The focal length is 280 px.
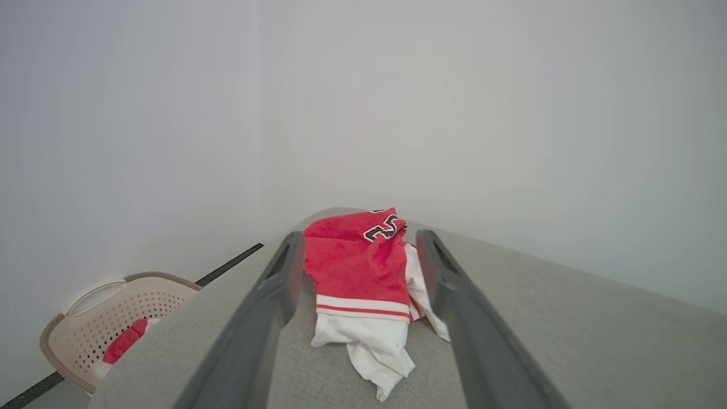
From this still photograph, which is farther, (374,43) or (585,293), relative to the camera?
(374,43)

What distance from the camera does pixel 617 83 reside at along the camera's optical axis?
0.495m

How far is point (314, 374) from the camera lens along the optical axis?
0.249 meters

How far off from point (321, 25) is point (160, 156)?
0.475 metres

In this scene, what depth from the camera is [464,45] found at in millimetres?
557

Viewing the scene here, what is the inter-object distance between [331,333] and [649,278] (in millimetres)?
728

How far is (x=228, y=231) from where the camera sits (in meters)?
0.885

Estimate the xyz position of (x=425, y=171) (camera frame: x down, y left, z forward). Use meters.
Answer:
(-0.063, -0.150, 0.662)

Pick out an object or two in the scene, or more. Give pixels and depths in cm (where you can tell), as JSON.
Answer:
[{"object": "beige perforated basket", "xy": [93, 296], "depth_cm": 56.8}, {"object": "small red-and-white cloth", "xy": [121, 343]}]

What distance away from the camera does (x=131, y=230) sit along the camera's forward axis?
0.616m

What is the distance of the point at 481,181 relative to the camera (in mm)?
628

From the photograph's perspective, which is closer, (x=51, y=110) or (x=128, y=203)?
(x=51, y=110)

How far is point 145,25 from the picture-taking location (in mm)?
518

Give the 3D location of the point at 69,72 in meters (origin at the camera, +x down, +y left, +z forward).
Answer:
(-0.214, 0.498, 0.446)

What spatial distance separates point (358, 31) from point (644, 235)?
74.7cm

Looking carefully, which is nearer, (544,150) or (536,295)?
(536,295)

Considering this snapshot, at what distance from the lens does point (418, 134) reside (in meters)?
0.641

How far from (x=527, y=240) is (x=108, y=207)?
0.912 meters
